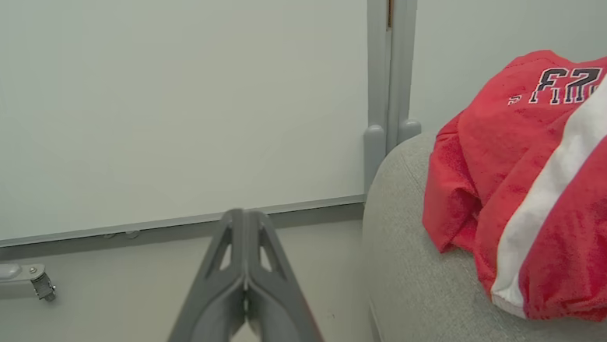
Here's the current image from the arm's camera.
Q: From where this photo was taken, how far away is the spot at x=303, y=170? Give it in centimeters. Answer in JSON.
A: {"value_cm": 81.4}
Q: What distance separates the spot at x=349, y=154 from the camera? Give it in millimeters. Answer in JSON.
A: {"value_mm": 811}
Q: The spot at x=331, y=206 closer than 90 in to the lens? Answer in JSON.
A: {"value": true}
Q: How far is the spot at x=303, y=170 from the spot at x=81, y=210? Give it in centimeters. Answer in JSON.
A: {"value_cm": 51.3}
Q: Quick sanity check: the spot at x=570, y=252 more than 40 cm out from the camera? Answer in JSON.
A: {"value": false}
